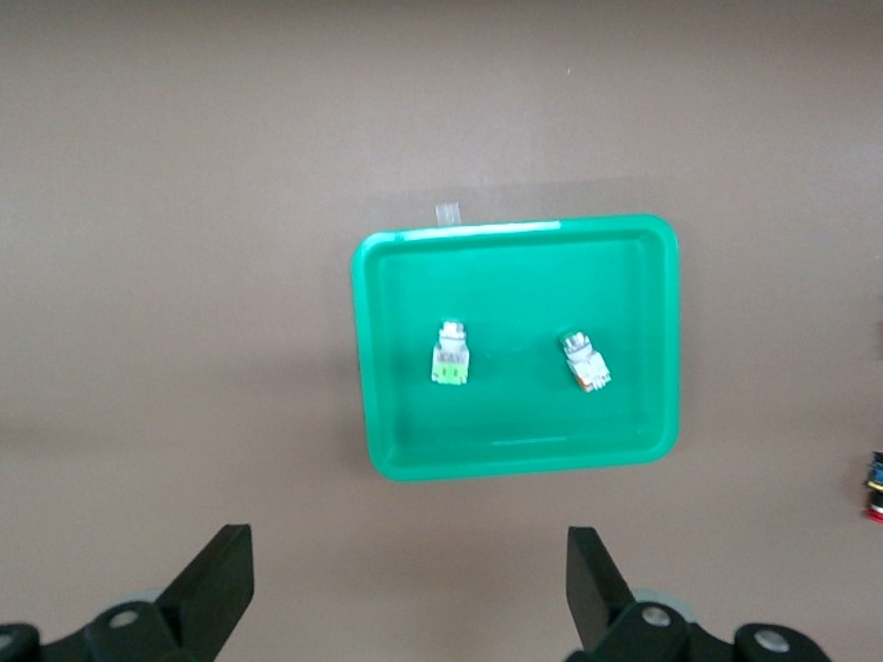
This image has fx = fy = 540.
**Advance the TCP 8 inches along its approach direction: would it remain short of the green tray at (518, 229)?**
yes

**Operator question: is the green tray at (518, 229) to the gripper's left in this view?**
no

